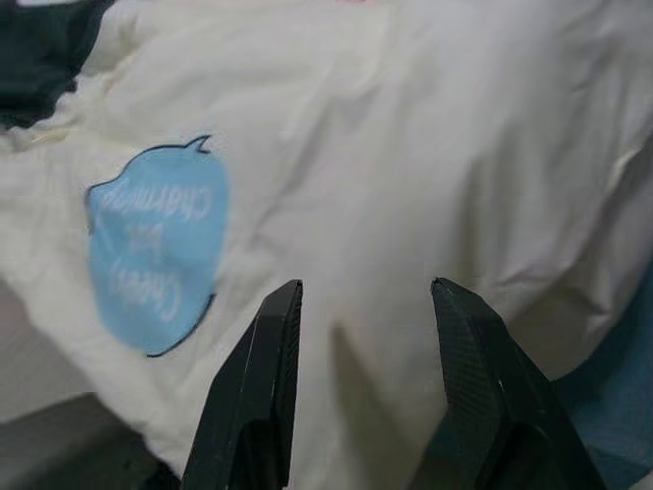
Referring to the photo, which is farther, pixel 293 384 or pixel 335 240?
pixel 335 240

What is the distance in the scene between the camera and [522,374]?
0.239 feet

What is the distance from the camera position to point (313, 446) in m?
0.125

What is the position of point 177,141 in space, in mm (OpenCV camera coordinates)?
(-68, -45, 185)

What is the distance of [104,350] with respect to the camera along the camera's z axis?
0.565 feet

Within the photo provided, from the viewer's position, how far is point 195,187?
0.563 feet

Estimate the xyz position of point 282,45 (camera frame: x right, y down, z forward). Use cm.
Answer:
(-1.9, -8.3, 17.5)

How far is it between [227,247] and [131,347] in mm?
61

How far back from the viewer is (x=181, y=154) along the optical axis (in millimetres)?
180

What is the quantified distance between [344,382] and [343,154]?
7.6cm

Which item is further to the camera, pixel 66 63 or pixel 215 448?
pixel 66 63

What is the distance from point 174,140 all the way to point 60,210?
0.084m

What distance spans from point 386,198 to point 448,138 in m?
0.028

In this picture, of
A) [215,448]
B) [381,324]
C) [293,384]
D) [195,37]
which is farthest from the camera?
[195,37]

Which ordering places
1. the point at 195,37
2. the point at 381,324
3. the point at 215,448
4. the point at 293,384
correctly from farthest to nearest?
the point at 195,37 > the point at 381,324 > the point at 293,384 > the point at 215,448

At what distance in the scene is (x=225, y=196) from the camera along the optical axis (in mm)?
163

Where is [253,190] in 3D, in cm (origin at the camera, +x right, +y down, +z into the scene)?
(-2.8, -1.9, 15.8)

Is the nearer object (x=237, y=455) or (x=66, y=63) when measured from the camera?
(x=237, y=455)

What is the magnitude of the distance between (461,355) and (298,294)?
0.041 m

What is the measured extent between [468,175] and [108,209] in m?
0.158

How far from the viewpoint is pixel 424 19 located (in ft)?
0.496

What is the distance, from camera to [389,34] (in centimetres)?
15.6

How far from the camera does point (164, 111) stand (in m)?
0.200
